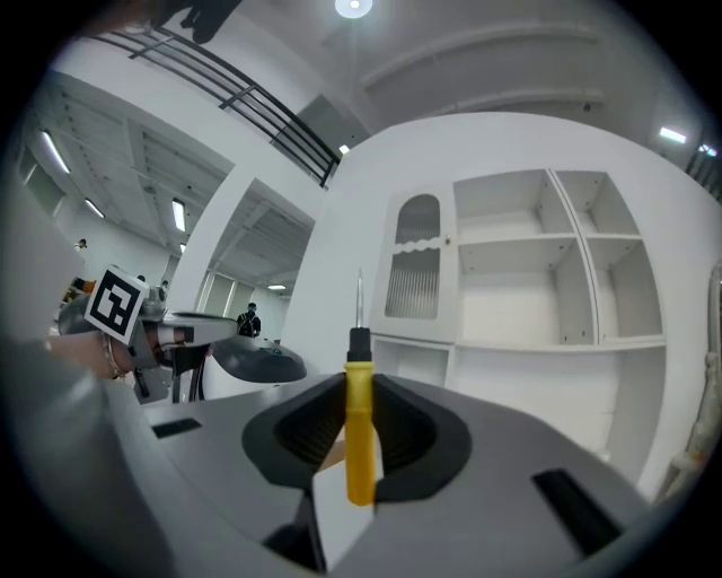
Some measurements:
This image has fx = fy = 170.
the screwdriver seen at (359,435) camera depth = 10 centimetres
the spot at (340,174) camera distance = 192 centimetres
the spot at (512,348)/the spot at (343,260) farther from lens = the spot at (343,260)
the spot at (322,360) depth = 105 centimetres
